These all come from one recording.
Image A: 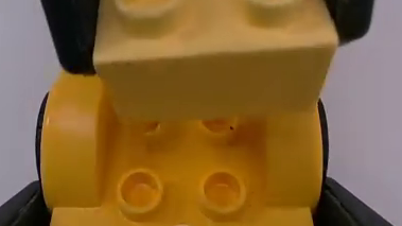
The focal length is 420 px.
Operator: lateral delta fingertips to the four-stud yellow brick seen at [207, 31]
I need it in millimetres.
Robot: 3 mm to the right
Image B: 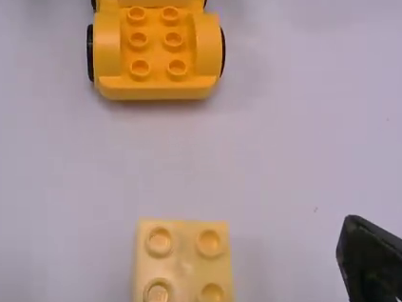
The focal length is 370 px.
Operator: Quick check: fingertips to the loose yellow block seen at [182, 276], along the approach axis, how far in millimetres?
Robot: roughly 12 mm
